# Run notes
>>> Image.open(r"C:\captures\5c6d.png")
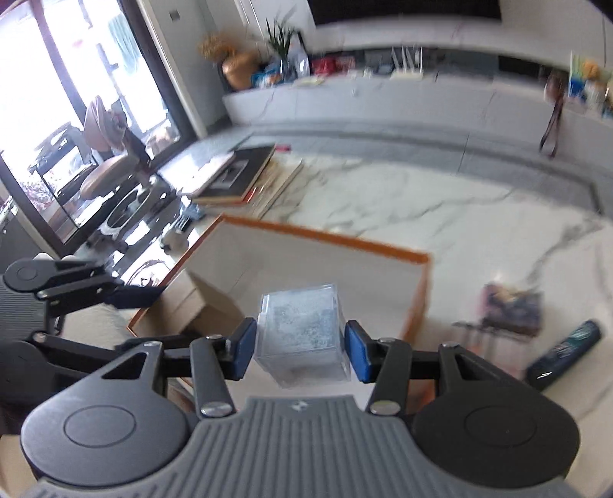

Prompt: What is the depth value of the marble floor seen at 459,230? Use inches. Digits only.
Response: 16.3

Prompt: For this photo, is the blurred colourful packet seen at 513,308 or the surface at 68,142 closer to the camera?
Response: blurred colourful packet seen at 513,308

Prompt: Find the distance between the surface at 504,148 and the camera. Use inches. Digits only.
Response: 46.7

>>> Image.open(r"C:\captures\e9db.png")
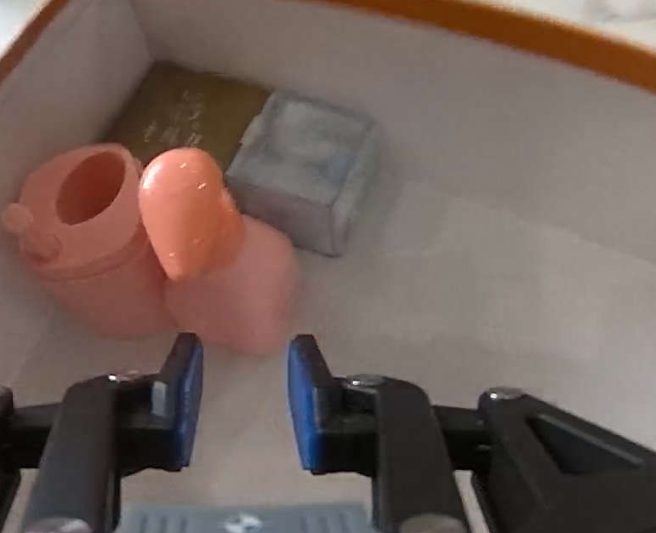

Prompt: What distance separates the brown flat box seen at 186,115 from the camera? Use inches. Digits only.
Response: 10.1

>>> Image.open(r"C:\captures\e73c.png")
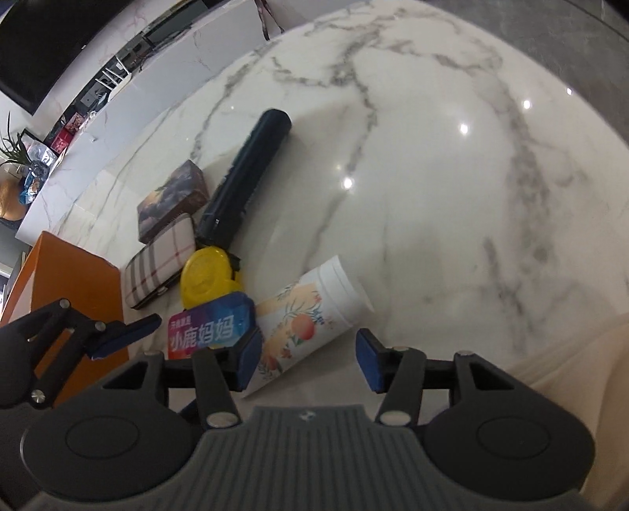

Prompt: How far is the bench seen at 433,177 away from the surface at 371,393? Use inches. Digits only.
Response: 6.1

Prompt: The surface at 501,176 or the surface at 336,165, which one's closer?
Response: surface at 501,176

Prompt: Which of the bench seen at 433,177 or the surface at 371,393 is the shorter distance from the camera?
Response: surface at 371,393

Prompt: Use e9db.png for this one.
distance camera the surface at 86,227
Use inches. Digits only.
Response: 8.2

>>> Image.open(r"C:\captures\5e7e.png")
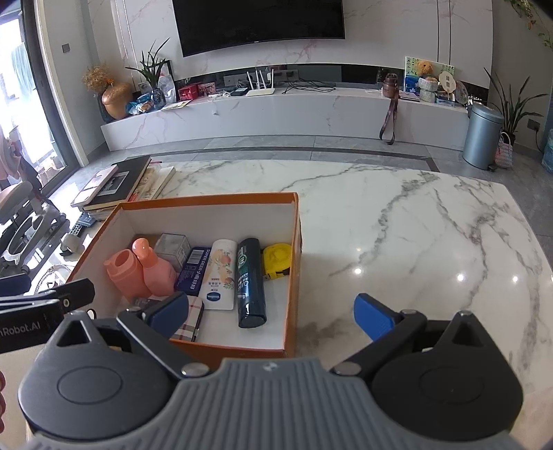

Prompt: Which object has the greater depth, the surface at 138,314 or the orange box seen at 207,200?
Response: orange box seen at 207,200

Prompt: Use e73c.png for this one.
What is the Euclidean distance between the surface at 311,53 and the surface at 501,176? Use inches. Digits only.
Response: 11.7

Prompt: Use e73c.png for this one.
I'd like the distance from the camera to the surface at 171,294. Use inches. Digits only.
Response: 10.0

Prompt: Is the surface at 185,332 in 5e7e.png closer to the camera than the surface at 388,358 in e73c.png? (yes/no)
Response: no

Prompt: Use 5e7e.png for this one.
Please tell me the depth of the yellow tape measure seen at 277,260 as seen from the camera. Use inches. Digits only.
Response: 14.8

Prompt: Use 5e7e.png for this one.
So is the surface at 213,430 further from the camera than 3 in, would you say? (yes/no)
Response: no

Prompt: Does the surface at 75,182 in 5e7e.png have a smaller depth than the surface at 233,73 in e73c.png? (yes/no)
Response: no

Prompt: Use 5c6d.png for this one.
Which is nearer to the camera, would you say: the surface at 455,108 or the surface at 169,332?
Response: surface at 169,332

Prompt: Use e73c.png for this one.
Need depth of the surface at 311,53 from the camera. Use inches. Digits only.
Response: 12.7

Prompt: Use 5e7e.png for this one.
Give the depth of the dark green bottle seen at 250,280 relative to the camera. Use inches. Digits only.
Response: 13.4

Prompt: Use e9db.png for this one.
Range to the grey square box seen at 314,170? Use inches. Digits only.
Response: 9.5

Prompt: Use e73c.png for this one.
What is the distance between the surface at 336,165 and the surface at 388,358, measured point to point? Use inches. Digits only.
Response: 7.1

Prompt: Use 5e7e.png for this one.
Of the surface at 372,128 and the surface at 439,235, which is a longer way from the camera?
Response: surface at 372,128

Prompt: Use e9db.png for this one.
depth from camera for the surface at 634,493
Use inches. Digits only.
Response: 2.5

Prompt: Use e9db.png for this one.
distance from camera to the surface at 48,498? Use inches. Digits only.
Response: 2.5

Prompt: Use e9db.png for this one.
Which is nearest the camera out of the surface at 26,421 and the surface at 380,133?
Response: surface at 26,421

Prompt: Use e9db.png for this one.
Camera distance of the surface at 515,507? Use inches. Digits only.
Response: 2.8

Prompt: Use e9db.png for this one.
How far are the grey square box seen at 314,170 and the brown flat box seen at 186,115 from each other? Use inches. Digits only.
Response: 2.4

